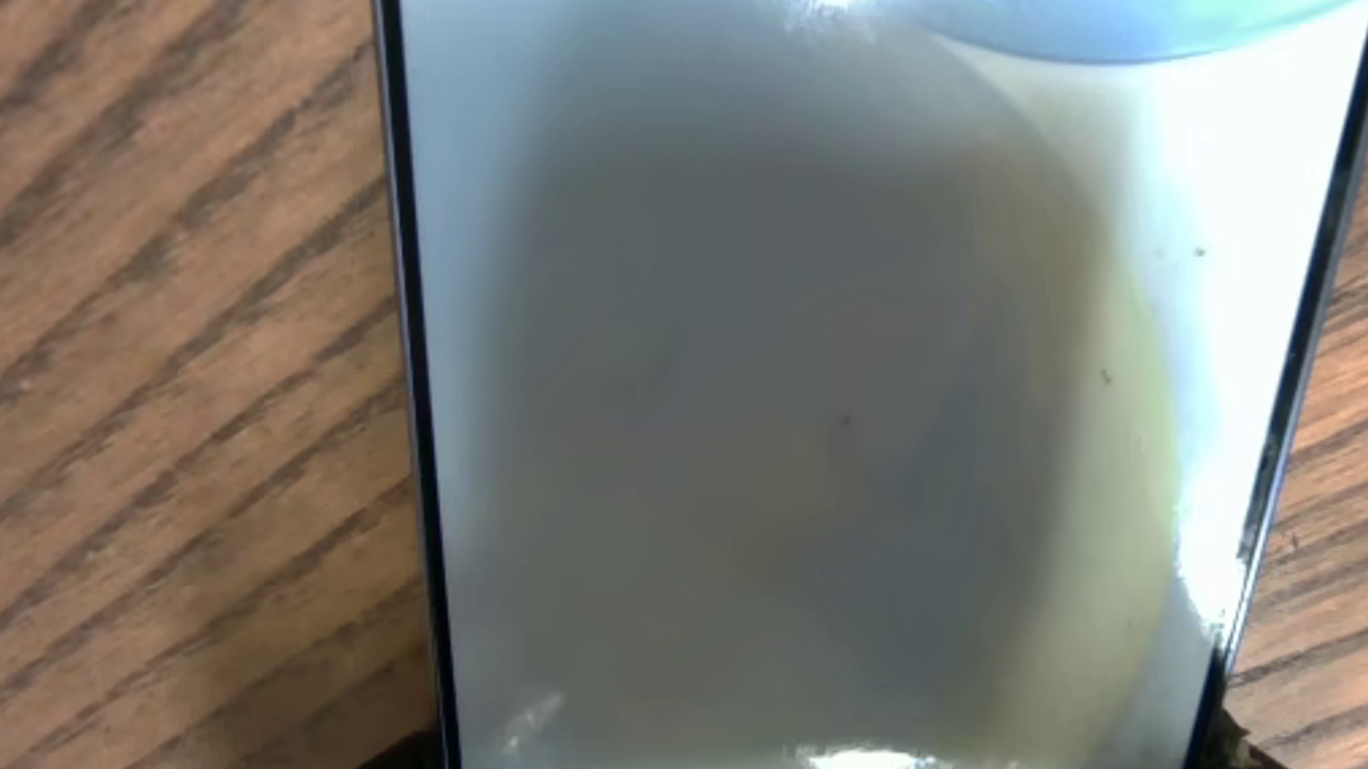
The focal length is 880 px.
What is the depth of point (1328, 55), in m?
0.07
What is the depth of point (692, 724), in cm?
8.6
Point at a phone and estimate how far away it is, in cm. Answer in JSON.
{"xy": [870, 246], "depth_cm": 7.2}
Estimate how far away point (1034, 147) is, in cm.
6.9
